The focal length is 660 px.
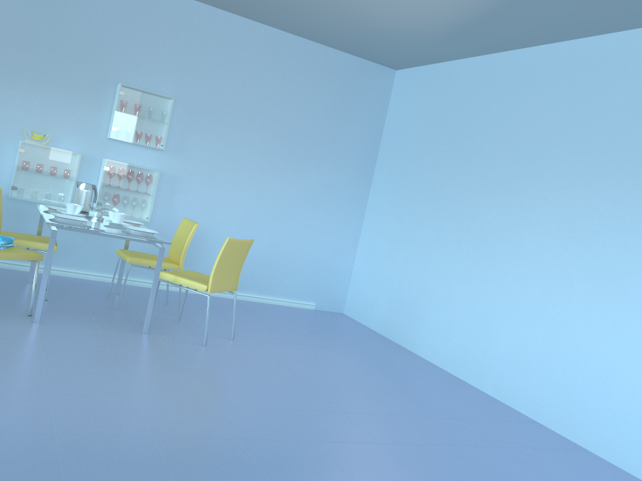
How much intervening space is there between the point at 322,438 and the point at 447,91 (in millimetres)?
3631

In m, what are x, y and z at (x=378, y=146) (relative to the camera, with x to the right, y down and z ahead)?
(0.58, -0.94, 6.56)

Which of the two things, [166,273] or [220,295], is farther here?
[220,295]

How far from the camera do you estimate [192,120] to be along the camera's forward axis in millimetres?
5736

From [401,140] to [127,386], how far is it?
12.8 feet

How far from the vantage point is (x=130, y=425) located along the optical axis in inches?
103

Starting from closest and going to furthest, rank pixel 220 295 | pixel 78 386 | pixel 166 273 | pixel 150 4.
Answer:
1. pixel 78 386
2. pixel 166 273
3. pixel 150 4
4. pixel 220 295

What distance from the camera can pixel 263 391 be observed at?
3432mm

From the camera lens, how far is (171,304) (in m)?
5.21

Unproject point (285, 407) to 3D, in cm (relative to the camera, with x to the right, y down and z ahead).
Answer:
(-17, 83, 325)

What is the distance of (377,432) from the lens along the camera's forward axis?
125 inches

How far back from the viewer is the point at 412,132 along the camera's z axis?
6.03m

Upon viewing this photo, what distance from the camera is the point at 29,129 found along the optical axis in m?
5.20

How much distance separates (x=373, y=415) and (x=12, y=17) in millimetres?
4048

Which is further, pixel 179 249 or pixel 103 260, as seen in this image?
pixel 103 260

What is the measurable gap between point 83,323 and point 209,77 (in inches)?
103

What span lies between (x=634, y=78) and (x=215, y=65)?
340 cm

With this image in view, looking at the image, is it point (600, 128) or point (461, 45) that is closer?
point (600, 128)

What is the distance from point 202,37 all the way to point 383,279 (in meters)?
2.68

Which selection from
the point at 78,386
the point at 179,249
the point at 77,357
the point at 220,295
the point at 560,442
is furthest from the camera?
the point at 220,295

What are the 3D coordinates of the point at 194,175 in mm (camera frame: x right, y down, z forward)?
(-1119, -575, 5810)

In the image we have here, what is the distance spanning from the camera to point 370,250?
6372 mm

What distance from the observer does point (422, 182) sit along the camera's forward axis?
5.71 metres
